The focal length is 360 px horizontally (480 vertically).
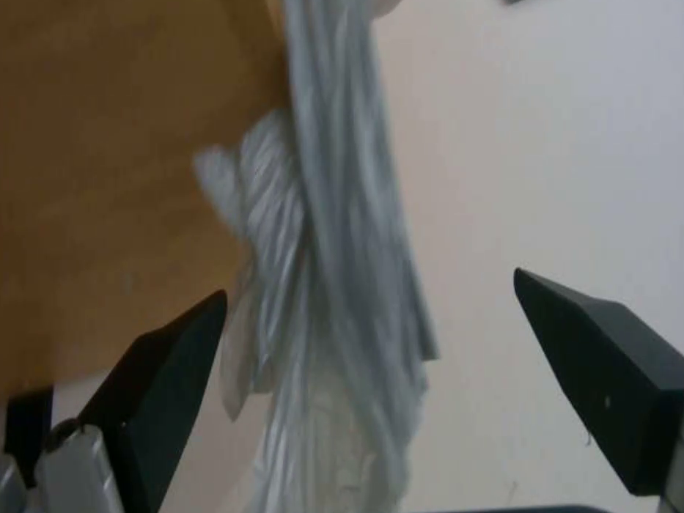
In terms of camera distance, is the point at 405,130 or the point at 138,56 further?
the point at 405,130

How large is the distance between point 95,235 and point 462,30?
41.7 cm

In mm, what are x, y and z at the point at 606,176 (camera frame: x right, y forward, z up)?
(273, 362, 62)

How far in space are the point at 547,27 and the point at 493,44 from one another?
6.3cm

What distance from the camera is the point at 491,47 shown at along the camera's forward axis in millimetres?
419

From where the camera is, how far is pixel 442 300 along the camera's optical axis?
361 millimetres

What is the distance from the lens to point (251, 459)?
14.08 inches

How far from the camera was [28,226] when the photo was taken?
190 mm

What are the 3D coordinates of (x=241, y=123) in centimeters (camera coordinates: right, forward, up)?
(-4.5, 16.1, 4.5)

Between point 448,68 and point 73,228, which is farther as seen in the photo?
point 448,68

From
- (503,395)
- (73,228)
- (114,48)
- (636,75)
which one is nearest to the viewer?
(114,48)

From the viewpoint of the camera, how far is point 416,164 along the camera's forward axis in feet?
1.31

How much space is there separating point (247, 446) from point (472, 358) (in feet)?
0.77

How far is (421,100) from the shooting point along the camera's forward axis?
0.42 metres

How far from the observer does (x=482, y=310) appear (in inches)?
13.88

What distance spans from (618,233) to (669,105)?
4.93 inches

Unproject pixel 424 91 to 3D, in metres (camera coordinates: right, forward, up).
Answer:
(0.097, 0.420, 0.146)

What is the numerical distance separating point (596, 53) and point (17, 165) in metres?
0.51

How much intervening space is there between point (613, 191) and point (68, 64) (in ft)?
1.44

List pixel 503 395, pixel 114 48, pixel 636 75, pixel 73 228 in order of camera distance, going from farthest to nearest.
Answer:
pixel 636 75, pixel 503 395, pixel 73 228, pixel 114 48

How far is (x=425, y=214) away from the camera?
0.39 meters

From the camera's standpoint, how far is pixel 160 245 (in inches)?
8.85

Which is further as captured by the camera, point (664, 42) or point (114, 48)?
point (664, 42)
